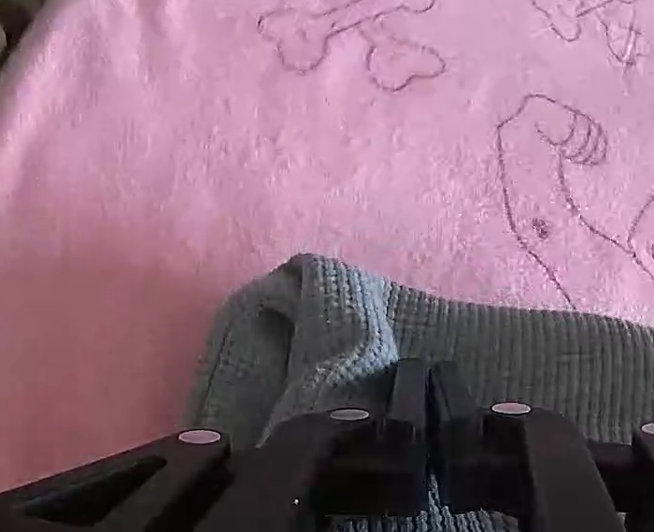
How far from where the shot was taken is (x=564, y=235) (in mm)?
210

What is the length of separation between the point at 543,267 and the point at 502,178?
0.101 ft

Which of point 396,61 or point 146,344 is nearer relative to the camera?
point 146,344

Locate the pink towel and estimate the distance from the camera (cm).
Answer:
[399, 82], 21.3 cm

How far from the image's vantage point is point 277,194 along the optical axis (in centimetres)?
19.2

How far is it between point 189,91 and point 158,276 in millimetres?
56

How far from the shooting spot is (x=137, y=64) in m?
0.192

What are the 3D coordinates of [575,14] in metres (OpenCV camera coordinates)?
(0.096, -0.098, 0.249)

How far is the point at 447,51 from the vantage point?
0.730ft

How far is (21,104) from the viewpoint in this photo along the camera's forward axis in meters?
0.180

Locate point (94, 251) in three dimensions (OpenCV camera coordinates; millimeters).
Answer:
(-60, -3, 173)

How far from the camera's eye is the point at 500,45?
0.758ft

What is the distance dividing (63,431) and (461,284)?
114mm

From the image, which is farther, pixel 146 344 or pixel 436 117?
pixel 436 117

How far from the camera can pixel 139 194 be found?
0.594ft

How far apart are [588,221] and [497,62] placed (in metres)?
0.063

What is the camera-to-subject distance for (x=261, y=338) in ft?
0.489

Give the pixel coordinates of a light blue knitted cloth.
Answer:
[492,337]
